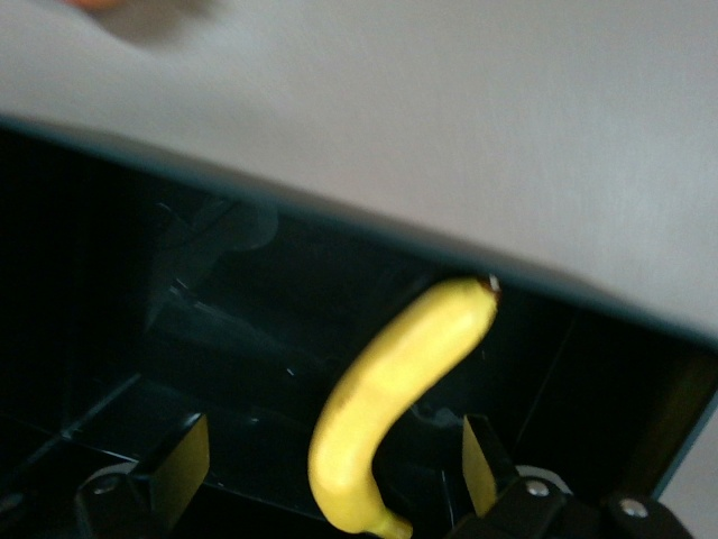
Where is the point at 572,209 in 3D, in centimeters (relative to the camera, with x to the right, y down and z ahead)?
(11.5, -3.6, 23.8)

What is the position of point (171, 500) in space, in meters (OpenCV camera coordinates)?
(-0.054, 0.064, 0.122)

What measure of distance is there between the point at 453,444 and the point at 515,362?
6.9cm

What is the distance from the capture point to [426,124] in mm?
233

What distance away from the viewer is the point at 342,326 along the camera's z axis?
269 mm

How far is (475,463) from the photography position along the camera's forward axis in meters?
0.135

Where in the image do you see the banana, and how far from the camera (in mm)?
(394, 371), 229 mm

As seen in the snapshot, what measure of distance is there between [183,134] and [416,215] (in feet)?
0.461

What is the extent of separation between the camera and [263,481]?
0.307m

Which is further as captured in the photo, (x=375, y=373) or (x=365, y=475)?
(x=365, y=475)

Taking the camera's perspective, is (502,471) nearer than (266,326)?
Yes

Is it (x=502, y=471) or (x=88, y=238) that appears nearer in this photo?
(x=502, y=471)

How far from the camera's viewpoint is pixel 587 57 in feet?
0.712

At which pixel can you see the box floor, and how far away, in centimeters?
(224, 291), 27.0 centimeters

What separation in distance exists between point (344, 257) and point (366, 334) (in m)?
0.050

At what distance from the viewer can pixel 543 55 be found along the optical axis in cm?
21.9

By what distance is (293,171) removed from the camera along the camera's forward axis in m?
0.246

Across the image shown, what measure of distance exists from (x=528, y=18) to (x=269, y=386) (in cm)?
25.7

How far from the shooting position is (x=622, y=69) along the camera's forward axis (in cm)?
21.7
